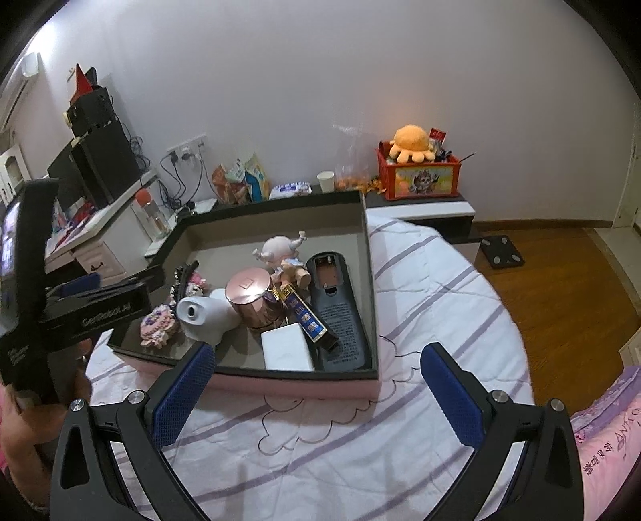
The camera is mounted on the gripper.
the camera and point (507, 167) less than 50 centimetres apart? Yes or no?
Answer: no
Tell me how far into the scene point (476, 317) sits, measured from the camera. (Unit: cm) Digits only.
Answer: 20.7
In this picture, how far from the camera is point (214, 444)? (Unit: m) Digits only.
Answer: 0.171
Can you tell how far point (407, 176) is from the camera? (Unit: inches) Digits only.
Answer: 34.5
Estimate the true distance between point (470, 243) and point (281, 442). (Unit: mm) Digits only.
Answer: 1048
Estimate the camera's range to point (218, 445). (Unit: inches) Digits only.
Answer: 6.7
